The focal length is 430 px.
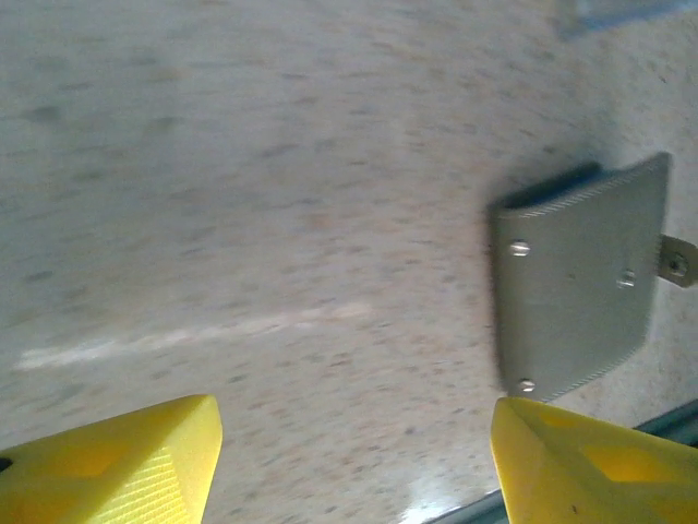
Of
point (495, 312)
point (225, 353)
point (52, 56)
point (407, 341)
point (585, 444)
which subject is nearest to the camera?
point (585, 444)

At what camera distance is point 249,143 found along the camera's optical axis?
4.84 inches

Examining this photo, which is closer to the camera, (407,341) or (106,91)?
(106,91)

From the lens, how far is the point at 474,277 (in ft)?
0.599

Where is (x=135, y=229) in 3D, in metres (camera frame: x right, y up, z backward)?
(-0.058, 0.009, -0.116)

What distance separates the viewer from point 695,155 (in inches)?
9.23

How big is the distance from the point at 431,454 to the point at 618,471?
149mm

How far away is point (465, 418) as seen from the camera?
209 millimetres

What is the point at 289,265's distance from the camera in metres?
0.140

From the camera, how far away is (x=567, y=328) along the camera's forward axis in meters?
0.190

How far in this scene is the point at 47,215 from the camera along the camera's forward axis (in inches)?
4.15

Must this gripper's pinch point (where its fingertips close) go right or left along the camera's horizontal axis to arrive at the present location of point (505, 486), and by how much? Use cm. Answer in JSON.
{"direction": "right", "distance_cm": 3.0}

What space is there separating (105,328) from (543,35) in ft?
0.599

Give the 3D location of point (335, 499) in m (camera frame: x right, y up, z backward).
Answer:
(-0.006, -0.104, -0.184)

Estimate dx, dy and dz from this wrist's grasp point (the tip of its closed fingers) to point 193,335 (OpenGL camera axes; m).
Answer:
(-0.050, 0.011, -0.039)

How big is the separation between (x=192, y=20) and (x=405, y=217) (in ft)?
0.296

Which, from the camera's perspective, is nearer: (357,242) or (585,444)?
(585,444)

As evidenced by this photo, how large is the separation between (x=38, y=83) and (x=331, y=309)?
0.104 m

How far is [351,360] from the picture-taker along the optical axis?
165 mm

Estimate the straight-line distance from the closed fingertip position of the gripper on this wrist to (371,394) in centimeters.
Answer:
8.4

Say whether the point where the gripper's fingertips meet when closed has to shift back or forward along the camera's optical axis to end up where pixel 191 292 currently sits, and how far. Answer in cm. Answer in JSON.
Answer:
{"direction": "forward", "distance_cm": 3.5}

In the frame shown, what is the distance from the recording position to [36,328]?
0.112m

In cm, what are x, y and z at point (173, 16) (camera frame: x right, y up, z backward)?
(-4.4, 6.1, -10.5)

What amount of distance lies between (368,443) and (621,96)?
0.631ft

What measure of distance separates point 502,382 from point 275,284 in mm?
135

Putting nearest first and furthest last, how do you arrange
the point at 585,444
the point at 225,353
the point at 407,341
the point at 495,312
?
the point at 585,444 < the point at 225,353 < the point at 407,341 < the point at 495,312

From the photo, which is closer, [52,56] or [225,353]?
[52,56]
